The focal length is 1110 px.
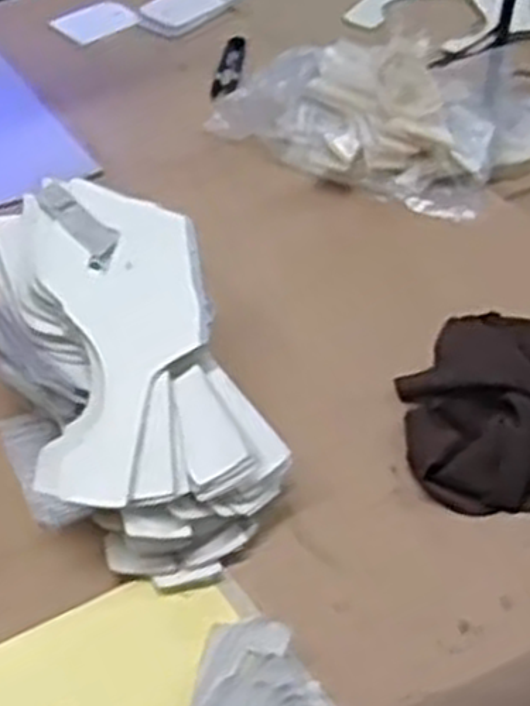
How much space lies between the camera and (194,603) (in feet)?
1.835

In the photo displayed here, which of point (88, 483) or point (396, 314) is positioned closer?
point (88, 483)

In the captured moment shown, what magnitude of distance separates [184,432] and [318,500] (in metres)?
0.097

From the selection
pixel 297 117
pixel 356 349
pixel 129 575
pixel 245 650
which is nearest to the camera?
pixel 245 650

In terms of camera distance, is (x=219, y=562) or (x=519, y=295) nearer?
(x=219, y=562)

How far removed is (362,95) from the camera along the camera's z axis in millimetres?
861

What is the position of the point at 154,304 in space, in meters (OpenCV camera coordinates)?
(-0.059, -0.026, 0.594)

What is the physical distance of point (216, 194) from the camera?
2.722ft

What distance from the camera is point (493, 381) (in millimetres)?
658

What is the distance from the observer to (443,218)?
2.693ft

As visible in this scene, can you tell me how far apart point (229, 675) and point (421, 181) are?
1.472 feet

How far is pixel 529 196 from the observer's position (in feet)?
3.086

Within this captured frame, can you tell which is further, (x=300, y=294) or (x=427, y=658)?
(x=300, y=294)

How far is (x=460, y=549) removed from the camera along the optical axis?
0.594 m

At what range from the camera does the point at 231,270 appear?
770mm

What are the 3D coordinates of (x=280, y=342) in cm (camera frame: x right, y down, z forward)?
(0.9, -0.7, 71.8)

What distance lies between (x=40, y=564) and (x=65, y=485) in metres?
0.058

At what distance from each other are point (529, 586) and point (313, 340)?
0.215m

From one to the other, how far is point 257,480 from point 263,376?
13.3cm

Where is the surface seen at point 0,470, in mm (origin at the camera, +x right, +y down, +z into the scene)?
(-148, 66, 608)

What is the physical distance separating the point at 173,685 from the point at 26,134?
1.630 feet

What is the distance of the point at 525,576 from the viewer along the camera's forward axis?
58.6cm

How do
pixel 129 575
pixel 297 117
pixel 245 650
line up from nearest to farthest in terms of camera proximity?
pixel 245 650
pixel 129 575
pixel 297 117
